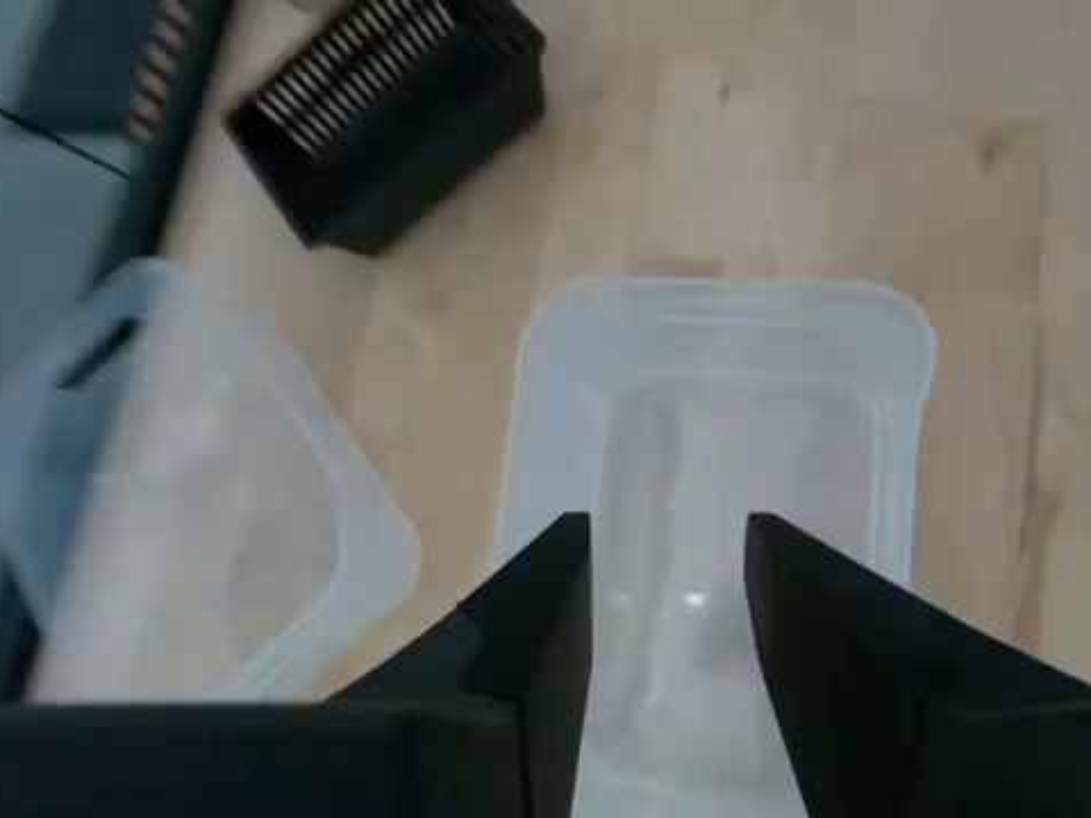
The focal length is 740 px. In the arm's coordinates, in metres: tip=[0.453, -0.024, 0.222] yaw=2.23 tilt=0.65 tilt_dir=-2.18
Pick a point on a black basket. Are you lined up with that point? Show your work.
Black basket: at (403, 94)
Where the gripper would land if lowered straight down: (749, 591)
Error right in the image ~ -0.182 m
Error up in the image ~ 0.283 m
Image right, in the arm's axes = (cos(yaw), sin(yaw)) = (cos(2.23), sin(2.23)) = (-0.612, 0.790)
Image up, in the arm's axes = (-sin(yaw), cos(yaw)) = (-0.790, -0.612)
Move = error right * image right + error up * image up = -0.182 * (-0.612, 0.790) + 0.283 * (-0.790, -0.612) = (-0.112, -0.317) m
Goal = tip + move = (0.453, -0.024) + (-0.112, -0.317) = (0.341, -0.341) m
Length of the move = sqrt((-0.112)**2 + (-0.317)**2) = 0.336 m
Lined up (within 0.02 m)? 0.336 >= 0.02, so no
